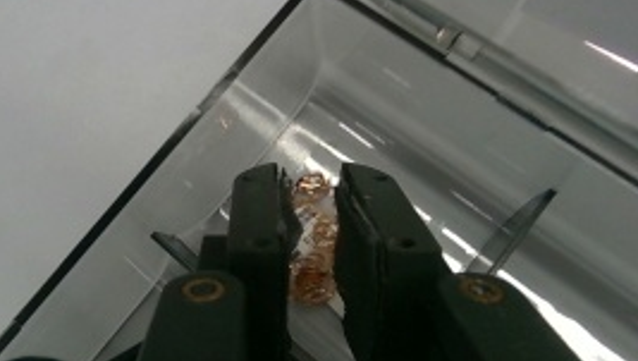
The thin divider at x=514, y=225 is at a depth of 5 inches.
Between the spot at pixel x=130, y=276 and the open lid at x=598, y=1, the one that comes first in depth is the spot at pixel x=130, y=276.
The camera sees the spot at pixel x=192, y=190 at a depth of 5 inches.
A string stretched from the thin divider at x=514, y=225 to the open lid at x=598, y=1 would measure 3 inches.
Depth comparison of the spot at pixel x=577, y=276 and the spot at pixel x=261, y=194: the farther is the spot at pixel x=577, y=276.
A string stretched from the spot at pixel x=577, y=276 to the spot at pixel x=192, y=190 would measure 4 inches.
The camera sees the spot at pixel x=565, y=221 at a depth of 5 inches.
